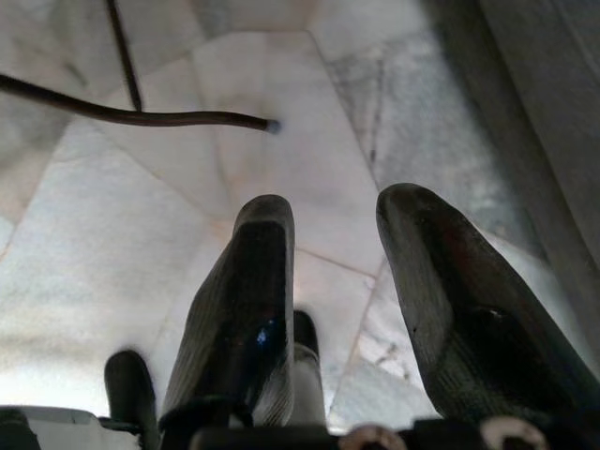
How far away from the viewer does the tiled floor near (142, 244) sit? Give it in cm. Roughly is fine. 67 centimeters
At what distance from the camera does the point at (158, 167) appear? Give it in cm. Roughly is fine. 69 centimeters
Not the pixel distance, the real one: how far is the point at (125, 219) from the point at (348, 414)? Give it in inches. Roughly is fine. 20 inches
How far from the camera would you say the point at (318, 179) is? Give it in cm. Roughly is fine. 68 centimeters
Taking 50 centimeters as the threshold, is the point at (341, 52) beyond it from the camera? yes
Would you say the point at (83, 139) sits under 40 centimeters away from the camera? no
